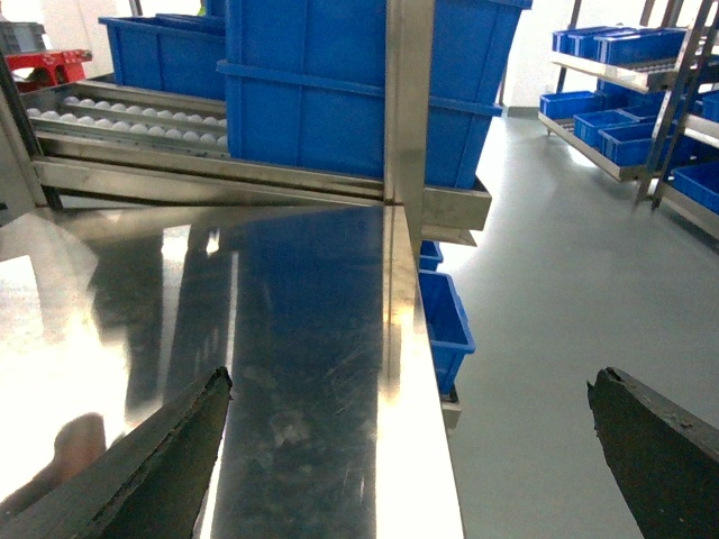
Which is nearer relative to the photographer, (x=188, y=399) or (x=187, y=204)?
(x=188, y=399)

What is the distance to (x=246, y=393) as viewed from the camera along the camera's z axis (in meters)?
0.385

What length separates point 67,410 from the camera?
36.6cm

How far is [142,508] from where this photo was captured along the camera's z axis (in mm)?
72

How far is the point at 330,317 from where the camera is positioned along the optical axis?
1.593 ft

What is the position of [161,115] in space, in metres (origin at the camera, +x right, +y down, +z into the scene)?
(-0.490, -0.395, 1.072)

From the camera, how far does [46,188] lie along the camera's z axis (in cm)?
75.8

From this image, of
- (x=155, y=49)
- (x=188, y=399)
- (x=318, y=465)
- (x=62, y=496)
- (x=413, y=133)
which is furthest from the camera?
(x=155, y=49)

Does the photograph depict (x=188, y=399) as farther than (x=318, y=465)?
No

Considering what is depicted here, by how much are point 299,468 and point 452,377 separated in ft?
2.780

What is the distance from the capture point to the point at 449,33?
0.704 meters

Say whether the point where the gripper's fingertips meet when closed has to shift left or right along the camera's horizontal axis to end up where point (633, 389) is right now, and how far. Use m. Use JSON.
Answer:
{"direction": "right", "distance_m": 0.042}

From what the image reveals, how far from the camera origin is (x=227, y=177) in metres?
0.784

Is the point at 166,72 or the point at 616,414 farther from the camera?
the point at 166,72

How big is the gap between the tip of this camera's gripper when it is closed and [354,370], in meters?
0.317

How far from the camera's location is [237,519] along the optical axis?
0.948 feet

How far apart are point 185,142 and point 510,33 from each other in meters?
0.659

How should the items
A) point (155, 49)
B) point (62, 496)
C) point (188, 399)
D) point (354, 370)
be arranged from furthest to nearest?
point (155, 49), point (354, 370), point (188, 399), point (62, 496)

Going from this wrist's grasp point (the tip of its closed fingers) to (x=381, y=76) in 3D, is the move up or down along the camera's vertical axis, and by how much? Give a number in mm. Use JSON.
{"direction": "up", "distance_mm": 360}

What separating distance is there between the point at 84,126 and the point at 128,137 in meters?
0.087

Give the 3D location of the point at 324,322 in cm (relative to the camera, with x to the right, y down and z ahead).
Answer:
(-4.6, 4.4, 47.7)

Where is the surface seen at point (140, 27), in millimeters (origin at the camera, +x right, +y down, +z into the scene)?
(-556, -624, 1105)

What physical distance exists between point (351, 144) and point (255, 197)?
0.633ft

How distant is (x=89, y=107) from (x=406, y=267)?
924mm

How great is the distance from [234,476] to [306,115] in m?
0.631

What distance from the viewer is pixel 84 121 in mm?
949

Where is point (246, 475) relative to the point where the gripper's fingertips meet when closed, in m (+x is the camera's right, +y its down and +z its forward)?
(-0.093, 0.113, 0.215)
